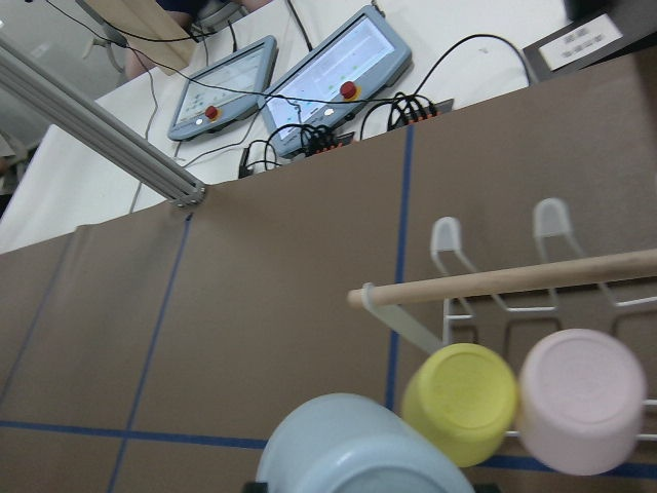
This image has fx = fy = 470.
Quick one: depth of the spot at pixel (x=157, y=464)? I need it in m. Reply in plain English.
0.594 m.

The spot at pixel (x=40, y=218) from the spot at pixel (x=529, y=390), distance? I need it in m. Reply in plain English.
That's roughly 1.558 m.

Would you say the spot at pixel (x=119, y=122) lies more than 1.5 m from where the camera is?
No

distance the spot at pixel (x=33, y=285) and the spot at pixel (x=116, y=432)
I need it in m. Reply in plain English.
I'd say 0.528 m.

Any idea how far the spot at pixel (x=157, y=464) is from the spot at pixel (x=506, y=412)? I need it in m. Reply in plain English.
I'd say 0.490 m.

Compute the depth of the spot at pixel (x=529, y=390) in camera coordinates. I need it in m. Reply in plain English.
The depth is 0.252 m.

